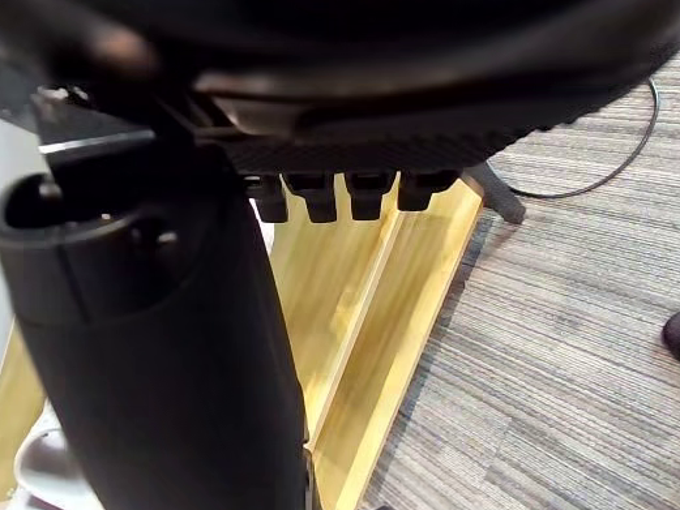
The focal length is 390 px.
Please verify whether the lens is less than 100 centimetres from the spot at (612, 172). Yes
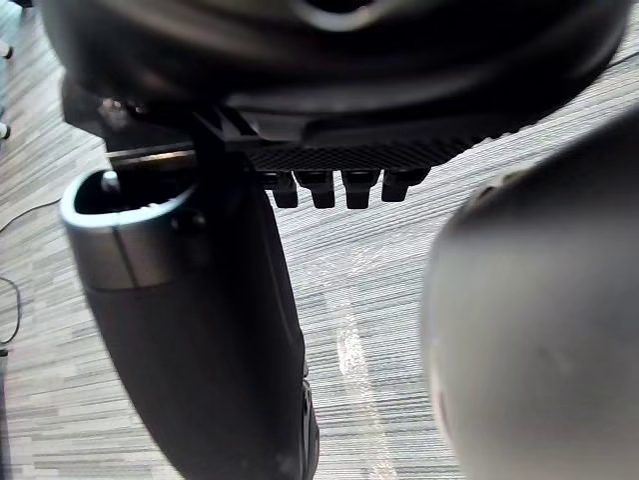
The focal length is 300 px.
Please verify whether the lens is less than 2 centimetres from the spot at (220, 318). No
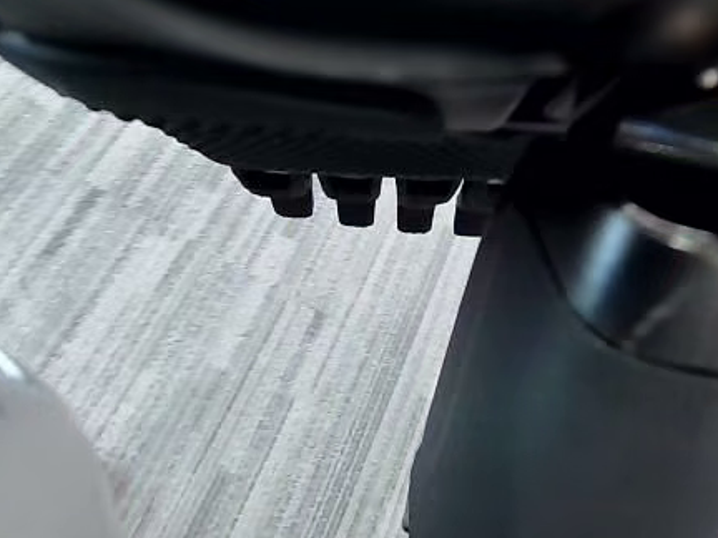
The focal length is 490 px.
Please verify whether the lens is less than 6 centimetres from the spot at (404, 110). Yes
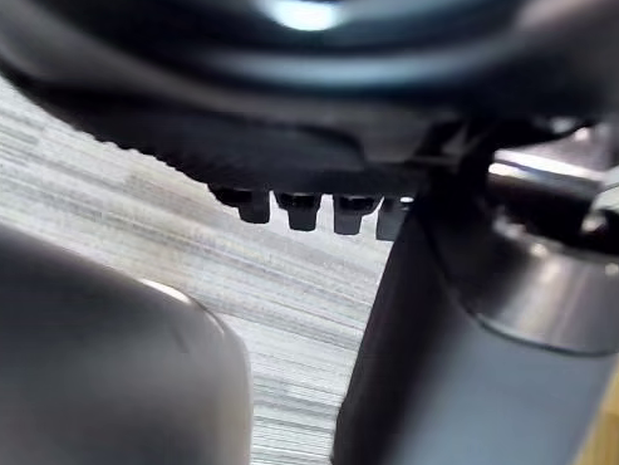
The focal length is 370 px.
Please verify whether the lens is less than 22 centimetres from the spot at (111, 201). No
